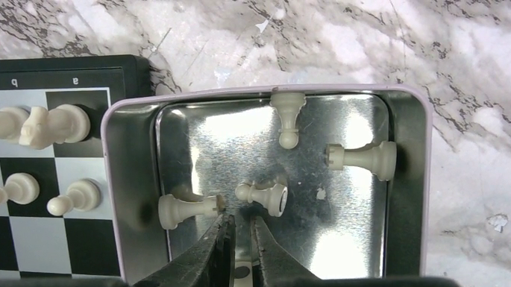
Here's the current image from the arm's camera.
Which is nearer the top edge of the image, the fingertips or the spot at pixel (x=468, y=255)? the fingertips
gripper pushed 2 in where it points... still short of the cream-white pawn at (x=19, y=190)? no
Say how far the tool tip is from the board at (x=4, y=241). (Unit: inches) 5.2 in
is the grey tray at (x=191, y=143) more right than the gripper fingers no
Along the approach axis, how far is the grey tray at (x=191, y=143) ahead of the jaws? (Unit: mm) 38 mm
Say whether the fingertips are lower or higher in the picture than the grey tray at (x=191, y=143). lower
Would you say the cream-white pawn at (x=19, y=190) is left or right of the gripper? left
